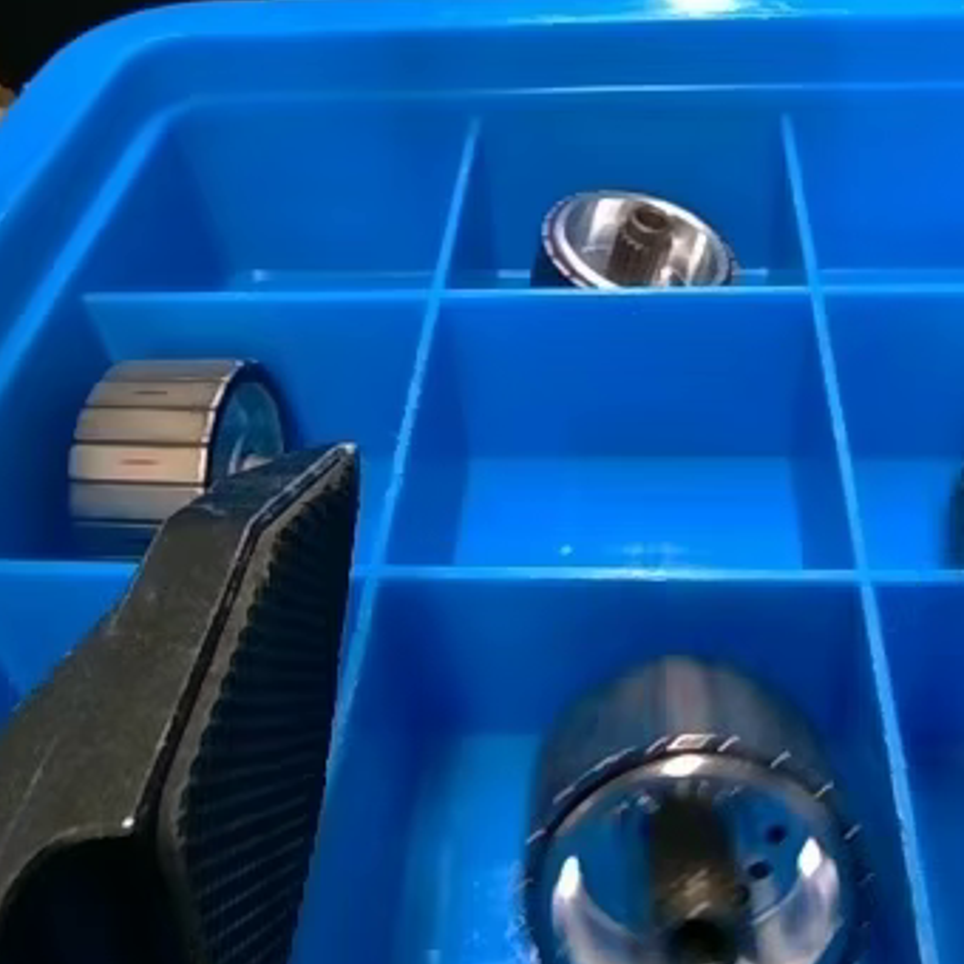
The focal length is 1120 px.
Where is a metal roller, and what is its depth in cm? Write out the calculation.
Pixel: (165, 429)
Edges: (71, 500), (258, 366)
Size in the image = √((258 - 71)² + (500 - 366)²) = 230 px
Physical size ≈ 3.0 cm
Distance from the camera = focal length · physical size / size in the image = 1120 · 3.0 / 230 = 14.6 cm
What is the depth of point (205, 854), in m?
0.06
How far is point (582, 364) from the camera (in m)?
0.16
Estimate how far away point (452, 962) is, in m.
0.13
